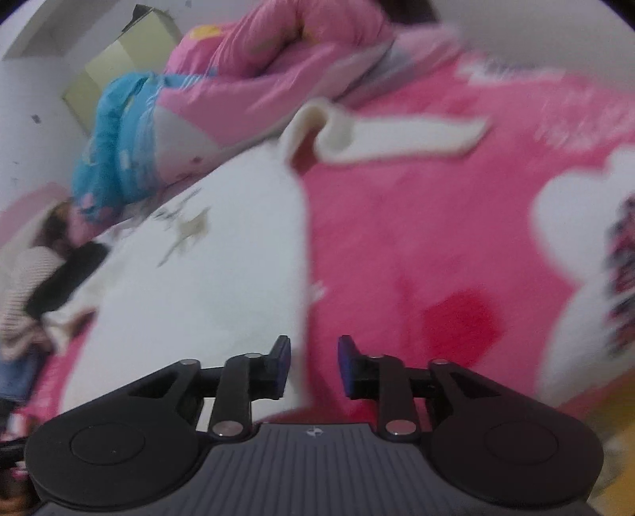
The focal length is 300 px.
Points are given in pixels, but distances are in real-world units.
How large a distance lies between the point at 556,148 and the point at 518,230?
0.414 feet

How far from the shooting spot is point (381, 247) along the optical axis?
21.8 centimetres

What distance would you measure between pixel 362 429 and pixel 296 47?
2.276ft

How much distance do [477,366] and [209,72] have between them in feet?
2.42

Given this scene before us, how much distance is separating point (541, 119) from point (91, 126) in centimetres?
272.7

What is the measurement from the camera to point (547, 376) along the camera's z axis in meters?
0.11

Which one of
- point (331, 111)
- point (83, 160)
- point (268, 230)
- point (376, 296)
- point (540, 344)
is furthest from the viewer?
point (83, 160)

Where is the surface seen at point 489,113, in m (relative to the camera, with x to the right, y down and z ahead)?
(0.224, -0.207, 0.293)

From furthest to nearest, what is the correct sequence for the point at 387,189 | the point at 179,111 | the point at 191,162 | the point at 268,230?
the point at 191,162
the point at 179,111
the point at 268,230
the point at 387,189

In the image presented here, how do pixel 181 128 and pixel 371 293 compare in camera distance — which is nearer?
pixel 371 293

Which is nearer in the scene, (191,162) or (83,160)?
(191,162)

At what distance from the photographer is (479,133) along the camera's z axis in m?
0.26

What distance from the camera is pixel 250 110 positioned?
47.2cm

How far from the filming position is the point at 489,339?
13.7 centimetres

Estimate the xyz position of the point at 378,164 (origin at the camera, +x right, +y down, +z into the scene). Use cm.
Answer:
(7.1, -12.4, 31.8)

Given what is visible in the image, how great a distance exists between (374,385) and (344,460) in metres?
0.05

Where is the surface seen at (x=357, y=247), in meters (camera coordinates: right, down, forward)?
(0.032, -0.020, 0.232)

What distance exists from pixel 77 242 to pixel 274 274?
111.4 cm

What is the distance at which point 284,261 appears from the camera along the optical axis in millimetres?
263

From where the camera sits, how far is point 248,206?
395mm

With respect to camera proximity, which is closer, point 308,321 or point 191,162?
point 308,321

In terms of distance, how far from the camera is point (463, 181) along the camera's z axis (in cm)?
22.7

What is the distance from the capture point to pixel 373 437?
5.2 centimetres
